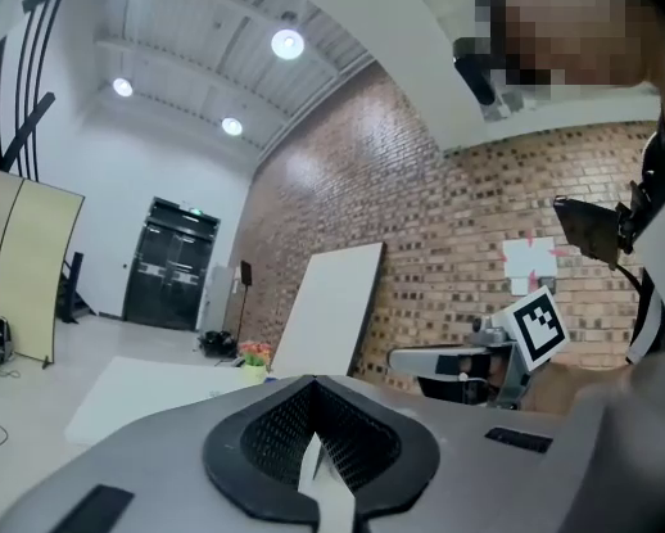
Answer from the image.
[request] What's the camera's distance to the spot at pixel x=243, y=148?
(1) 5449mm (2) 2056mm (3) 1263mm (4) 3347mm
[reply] (1)
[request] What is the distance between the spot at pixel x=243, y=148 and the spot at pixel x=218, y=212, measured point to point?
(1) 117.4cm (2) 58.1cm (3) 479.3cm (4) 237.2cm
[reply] (4)
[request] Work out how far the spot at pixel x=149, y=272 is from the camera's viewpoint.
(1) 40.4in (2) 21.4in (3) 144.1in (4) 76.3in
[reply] (3)
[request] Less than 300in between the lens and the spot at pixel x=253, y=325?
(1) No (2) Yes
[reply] (2)
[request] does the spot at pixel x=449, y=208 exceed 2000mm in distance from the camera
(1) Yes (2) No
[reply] (2)
